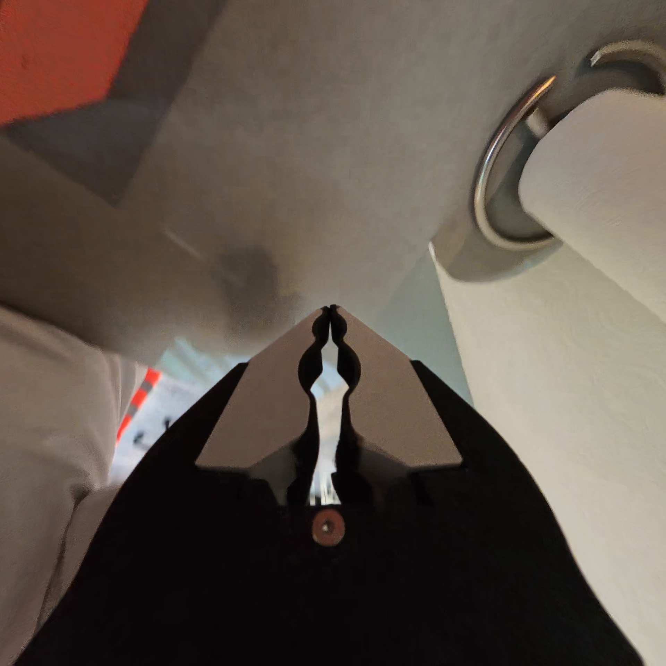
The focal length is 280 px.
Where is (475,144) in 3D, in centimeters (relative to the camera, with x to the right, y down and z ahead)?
(10.6, -14.0, 20.8)

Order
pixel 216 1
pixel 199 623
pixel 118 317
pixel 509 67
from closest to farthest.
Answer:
pixel 199 623
pixel 216 1
pixel 509 67
pixel 118 317

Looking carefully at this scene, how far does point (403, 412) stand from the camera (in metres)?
0.08

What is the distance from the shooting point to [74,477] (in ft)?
0.82

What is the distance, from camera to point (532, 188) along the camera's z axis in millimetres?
206

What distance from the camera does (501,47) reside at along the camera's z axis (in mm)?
172

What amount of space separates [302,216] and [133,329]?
220mm

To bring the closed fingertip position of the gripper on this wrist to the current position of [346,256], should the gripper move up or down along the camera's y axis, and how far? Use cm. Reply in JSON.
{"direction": "up", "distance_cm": 5.8}

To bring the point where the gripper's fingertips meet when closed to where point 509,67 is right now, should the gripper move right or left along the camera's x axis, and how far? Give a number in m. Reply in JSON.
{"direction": "right", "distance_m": 0.114}

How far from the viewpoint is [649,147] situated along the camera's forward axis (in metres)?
0.14

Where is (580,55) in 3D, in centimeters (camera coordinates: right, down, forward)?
(15.7, -17.6, 17.8)

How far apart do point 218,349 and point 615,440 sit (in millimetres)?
357

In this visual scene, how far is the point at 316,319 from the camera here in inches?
4.70

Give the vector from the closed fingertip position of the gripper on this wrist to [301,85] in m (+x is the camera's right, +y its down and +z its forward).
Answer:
(-0.018, -0.143, 0.023)

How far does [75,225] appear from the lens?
0.727ft

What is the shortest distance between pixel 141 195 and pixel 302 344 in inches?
7.96

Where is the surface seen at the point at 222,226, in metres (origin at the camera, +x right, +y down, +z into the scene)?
(-0.092, -0.089, 0.233)

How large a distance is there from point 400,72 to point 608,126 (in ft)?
0.41

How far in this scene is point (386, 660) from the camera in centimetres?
3.7

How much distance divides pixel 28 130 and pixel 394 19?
0.24m

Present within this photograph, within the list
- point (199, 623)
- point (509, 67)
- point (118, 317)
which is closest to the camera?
point (199, 623)

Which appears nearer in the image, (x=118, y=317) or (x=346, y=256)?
(x=346, y=256)

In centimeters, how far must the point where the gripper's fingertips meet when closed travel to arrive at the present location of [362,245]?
12.6

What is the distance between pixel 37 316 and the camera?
27.4 cm

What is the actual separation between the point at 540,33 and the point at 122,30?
237 millimetres

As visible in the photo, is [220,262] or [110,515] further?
[220,262]

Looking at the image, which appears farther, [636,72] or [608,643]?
[636,72]
